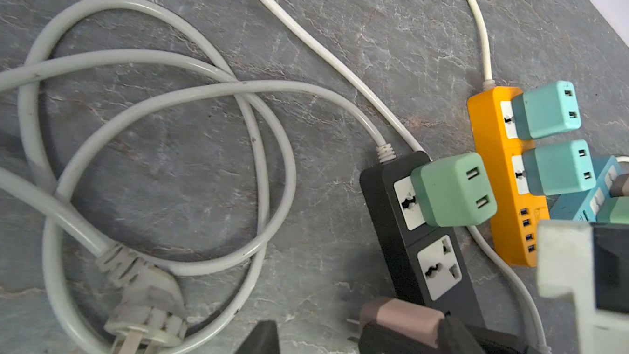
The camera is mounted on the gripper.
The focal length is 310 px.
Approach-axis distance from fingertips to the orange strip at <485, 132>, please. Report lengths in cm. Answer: 22.2 cm.
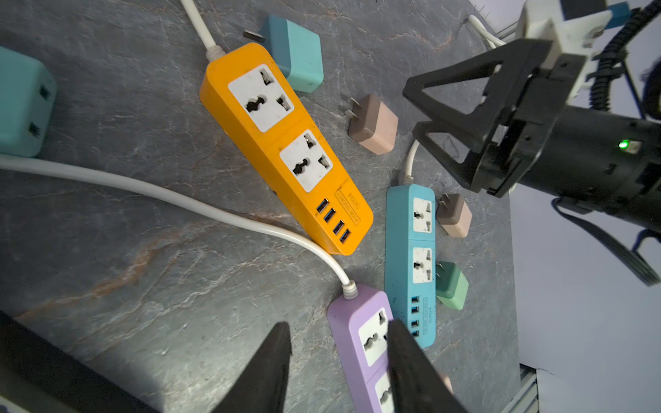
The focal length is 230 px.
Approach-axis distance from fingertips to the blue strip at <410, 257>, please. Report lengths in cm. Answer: 12.6 cm.
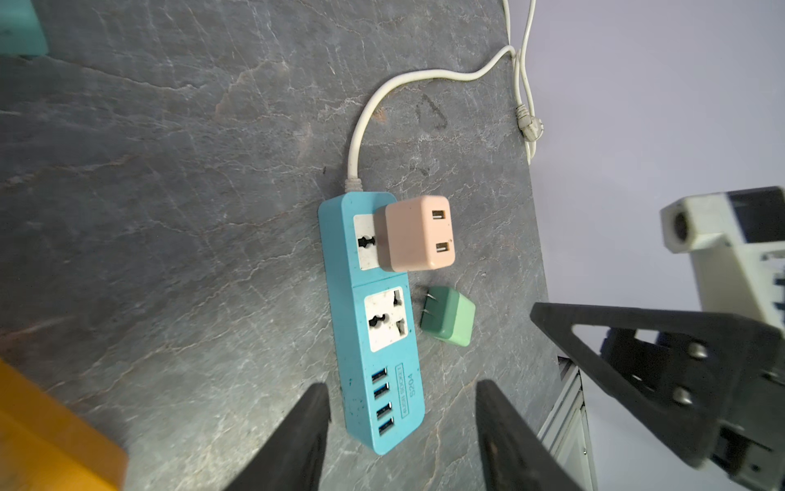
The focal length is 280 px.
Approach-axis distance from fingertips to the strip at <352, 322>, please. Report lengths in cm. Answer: 7.2 cm.
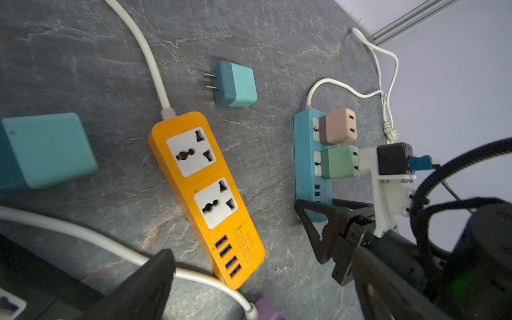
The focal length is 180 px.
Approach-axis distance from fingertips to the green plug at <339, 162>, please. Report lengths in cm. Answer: 15.9 cm.
